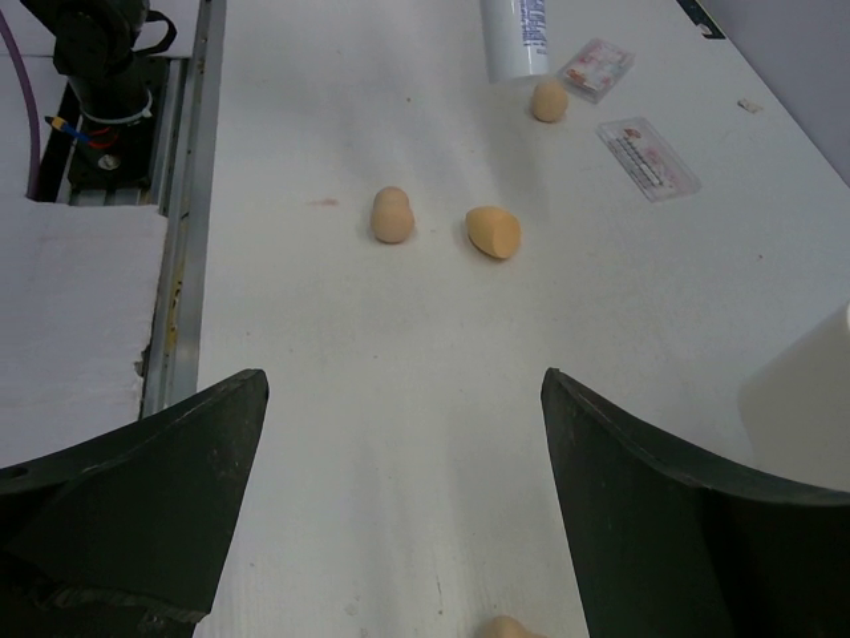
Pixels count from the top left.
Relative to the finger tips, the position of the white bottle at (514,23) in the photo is higher.
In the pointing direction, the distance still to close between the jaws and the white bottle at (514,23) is 12.0 inches.
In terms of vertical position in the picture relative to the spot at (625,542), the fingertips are further up.
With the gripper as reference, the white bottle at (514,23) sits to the right.
